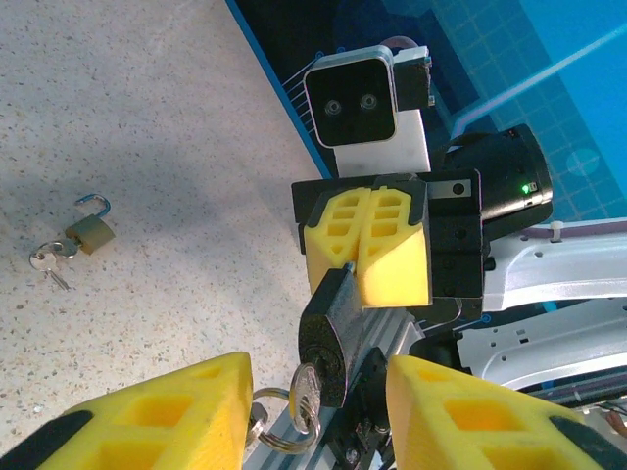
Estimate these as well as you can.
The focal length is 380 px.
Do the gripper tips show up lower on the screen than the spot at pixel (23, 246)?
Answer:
Yes
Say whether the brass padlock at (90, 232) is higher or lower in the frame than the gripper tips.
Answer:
Higher
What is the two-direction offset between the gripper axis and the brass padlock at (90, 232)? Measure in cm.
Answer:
Left 17.1cm, down 5.4cm
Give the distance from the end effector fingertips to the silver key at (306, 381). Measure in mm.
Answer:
11mm
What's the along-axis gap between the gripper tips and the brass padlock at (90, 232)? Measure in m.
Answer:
0.182m
